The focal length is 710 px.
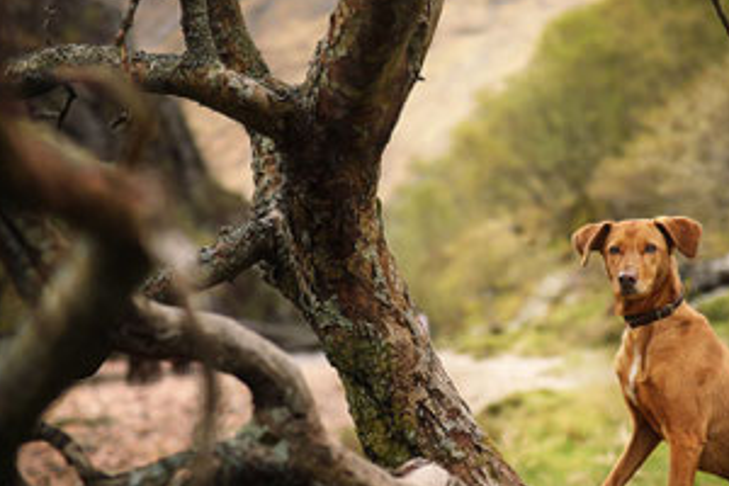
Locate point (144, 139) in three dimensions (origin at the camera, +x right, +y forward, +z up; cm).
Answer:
(-41, 145, 19)

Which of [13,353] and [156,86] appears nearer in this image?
[13,353]

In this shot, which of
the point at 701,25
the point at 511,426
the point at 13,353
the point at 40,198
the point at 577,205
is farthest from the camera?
the point at 577,205

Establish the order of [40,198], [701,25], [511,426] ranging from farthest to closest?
[701,25] > [511,426] > [40,198]

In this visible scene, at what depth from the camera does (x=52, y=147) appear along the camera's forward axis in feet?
4.96

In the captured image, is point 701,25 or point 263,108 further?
point 701,25

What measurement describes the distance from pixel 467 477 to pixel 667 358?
122cm

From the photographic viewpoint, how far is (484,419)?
10966 millimetres

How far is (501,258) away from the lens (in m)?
32.7

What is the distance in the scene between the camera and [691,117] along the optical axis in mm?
17270

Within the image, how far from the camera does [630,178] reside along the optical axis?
2367 centimetres

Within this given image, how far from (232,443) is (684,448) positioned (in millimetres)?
2295

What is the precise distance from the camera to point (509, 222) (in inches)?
1404

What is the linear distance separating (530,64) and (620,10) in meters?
5.24

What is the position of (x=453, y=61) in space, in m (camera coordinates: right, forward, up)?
(7.17, 56.53, 14.07)

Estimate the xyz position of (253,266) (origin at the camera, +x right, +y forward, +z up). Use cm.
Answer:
(-50, 345, -12)

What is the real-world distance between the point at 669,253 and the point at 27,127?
3043 millimetres

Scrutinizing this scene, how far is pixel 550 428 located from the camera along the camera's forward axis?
968 centimetres

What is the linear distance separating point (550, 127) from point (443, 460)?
1272 inches

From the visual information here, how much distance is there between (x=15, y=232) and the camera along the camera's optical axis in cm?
173

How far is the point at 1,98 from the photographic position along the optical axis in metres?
1.42

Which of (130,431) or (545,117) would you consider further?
(545,117)

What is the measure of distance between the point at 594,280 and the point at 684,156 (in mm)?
8439
